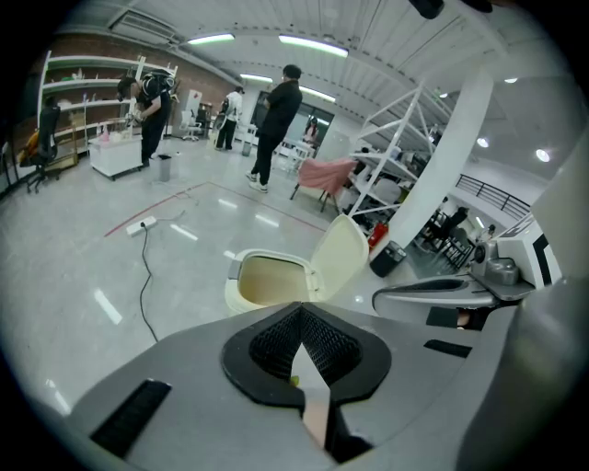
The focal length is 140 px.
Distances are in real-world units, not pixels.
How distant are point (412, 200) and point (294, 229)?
3.957 ft

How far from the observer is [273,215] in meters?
1.390

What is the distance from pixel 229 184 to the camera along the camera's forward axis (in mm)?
1564

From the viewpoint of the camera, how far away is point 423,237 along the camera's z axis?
2227mm

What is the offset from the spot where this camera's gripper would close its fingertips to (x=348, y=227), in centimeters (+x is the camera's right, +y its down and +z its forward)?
(12.6, -7.4, 24.9)

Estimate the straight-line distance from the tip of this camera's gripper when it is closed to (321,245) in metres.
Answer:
0.364

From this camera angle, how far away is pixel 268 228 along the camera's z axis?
119.4 centimetres

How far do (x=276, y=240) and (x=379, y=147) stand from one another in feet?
9.159

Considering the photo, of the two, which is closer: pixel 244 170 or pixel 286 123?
pixel 286 123

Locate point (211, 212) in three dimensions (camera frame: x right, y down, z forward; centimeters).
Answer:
(-72.9, -19.7, 105.4)

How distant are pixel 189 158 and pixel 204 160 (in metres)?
0.267

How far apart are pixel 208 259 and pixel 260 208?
0.815 m

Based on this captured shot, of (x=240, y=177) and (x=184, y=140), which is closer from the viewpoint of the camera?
(x=240, y=177)

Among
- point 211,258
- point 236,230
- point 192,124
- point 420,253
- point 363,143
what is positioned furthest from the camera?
point 363,143

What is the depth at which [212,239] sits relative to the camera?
854 mm

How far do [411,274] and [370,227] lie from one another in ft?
2.451

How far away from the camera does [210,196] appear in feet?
4.005

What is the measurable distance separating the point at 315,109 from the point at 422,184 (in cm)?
527.8

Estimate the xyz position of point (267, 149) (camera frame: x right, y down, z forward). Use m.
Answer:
(-0.367, -1.033, 1.497)

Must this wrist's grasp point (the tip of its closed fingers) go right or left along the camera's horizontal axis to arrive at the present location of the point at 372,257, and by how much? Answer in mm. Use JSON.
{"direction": "right", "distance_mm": 823}

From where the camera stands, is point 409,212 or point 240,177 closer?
point 409,212

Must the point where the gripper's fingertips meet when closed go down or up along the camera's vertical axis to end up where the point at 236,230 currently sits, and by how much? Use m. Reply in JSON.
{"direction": "up", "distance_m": 0.092}

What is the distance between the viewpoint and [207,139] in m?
3.512

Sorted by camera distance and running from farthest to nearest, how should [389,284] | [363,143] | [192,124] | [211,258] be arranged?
1. [363,143]
2. [192,124]
3. [389,284]
4. [211,258]

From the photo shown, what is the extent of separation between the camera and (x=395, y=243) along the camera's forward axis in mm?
1258

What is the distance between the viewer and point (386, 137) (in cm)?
157.7

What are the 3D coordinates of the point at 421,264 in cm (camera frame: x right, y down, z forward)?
(143.4, 33.7, 128.5)
